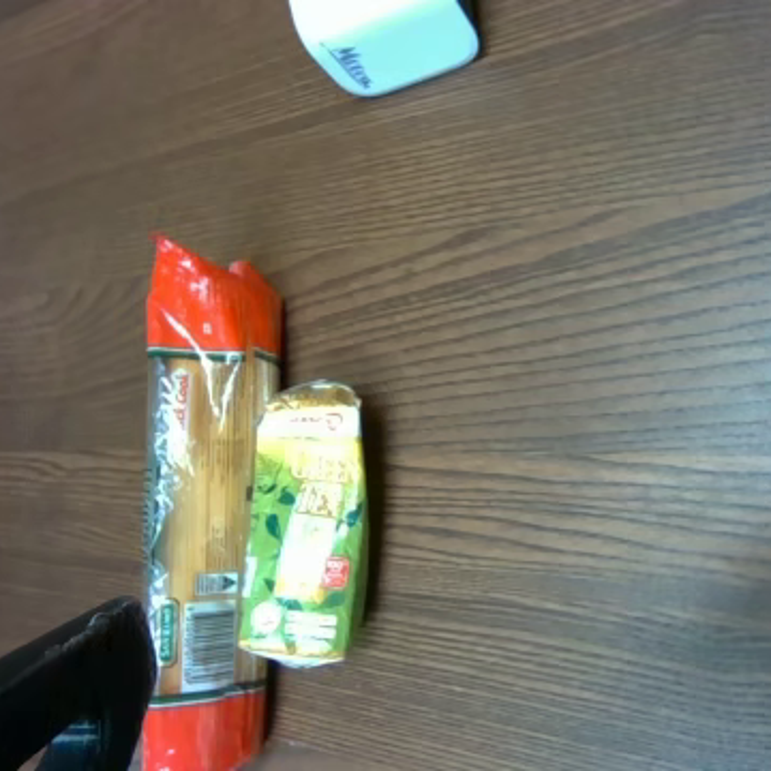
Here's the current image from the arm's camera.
Q: How much distance separates the camera from the black barcode seen at (206,635)?
A: about 0.354 m
Q: If you want to line up with the black barcode seen at (206,635), is it a left or a right move?
A: left
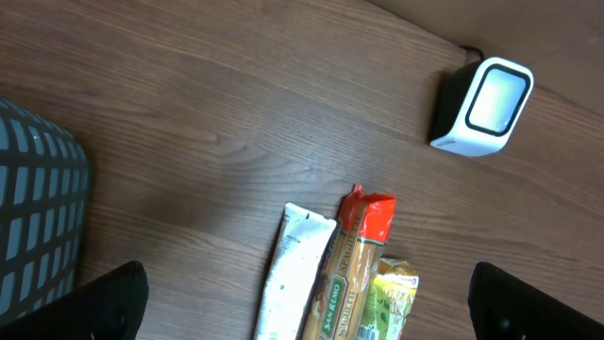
Q: How much distance separates the camera from the tube seen at (307,228)?
A: about 0.379 m
Q: If you want to line up with the yellow packet, is it a left or a right move?
A: right
